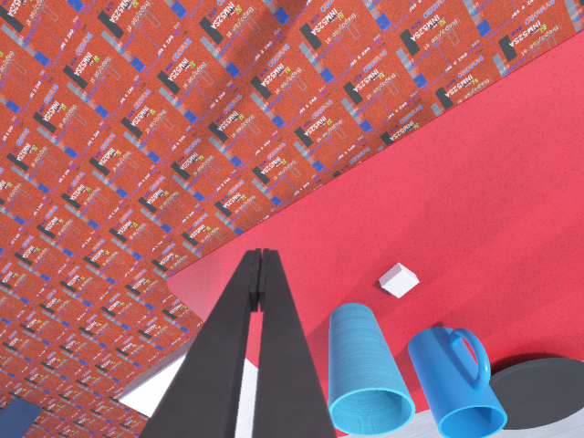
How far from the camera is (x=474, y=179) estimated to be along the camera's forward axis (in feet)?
0.88

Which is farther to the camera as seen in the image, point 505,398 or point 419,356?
point 505,398

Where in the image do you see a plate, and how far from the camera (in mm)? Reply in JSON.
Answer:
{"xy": [539, 391], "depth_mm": 410}

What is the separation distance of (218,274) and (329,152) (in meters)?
0.95

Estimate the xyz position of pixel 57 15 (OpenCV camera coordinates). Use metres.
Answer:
(-0.776, -0.670, 0.978)

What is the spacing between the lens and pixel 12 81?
107.5 cm

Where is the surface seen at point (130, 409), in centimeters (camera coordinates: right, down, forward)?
(-113.6, 133.5, 207.7)

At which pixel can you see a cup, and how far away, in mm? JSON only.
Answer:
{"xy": [364, 370], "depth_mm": 257}

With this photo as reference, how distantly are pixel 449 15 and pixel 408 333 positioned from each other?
3.499 ft

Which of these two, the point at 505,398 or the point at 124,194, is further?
the point at 124,194

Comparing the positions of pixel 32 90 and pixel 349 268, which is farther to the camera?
pixel 32 90

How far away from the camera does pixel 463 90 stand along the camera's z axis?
1069 mm

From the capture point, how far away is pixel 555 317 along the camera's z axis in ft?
1.14

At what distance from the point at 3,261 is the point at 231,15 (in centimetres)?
159.5

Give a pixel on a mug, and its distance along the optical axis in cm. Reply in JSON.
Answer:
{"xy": [456, 382], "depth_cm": 29.9}

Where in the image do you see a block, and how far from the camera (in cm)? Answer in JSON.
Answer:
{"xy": [398, 280], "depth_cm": 30.4}

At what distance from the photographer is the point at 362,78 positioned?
105.5cm

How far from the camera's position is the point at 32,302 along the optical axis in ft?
5.25

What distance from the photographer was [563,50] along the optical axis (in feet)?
0.72

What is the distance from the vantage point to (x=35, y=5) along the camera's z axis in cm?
96.4

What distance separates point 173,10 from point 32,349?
204.8 centimetres
